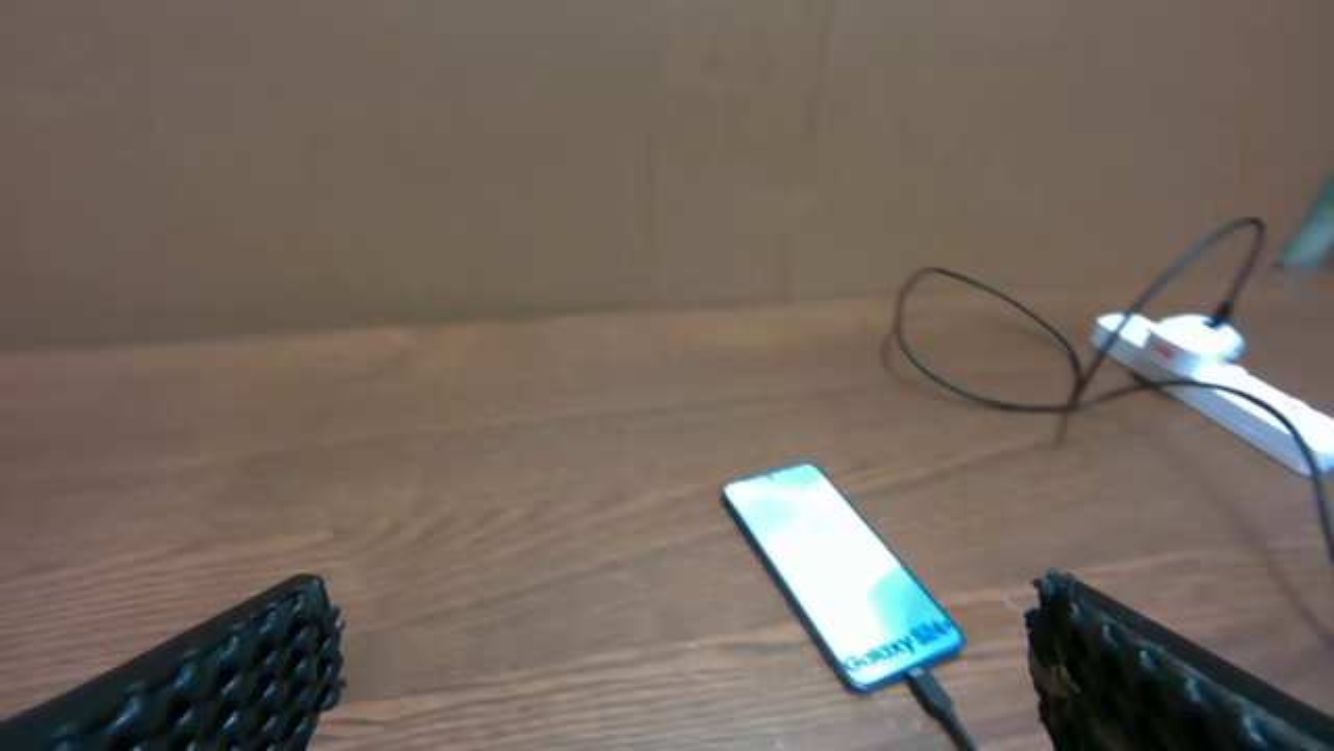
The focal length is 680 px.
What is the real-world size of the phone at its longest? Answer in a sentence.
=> Measured along its longest side, the phone is about 151 mm.
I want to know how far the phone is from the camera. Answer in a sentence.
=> The range from the camera to the phone is 369 mm.
